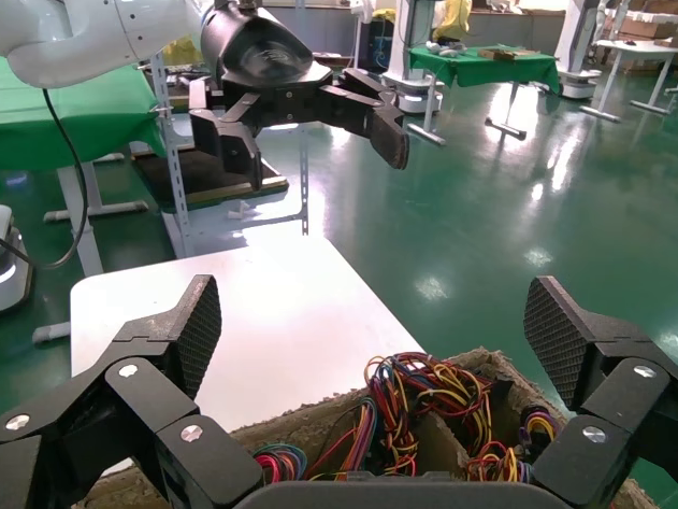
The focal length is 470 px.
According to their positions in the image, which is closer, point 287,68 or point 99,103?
point 287,68

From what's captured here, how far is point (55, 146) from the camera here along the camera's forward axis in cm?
125.6

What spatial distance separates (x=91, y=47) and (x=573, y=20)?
5.251 meters

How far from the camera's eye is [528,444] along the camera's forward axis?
0.382m

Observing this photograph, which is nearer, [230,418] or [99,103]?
[230,418]

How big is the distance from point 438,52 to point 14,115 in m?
2.845

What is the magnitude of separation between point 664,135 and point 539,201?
77.28 inches

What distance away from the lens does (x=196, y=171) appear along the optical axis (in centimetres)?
188.8

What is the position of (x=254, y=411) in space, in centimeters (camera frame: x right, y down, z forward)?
(-12.6, 23.4, 69.5)

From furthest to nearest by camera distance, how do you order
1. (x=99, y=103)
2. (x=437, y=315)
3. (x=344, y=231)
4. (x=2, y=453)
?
(x=344, y=231) > (x=437, y=315) > (x=99, y=103) > (x=2, y=453)

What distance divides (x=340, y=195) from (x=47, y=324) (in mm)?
1618

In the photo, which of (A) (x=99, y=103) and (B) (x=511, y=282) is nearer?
(A) (x=99, y=103)

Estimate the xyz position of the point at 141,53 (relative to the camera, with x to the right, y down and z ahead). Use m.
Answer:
(-0.218, -0.222, 0.519)

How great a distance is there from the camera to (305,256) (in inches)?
41.55

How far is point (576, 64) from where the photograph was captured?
186.58 inches

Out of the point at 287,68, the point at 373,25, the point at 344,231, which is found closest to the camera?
the point at 287,68

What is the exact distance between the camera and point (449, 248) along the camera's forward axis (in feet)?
7.498

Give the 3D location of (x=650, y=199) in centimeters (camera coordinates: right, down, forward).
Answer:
(191.6, -33.7, 285.0)

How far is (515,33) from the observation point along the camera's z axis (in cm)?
576.1

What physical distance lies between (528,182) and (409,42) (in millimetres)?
1724

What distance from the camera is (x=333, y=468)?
405mm

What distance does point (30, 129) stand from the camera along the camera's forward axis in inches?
47.64

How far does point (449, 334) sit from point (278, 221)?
0.772 m
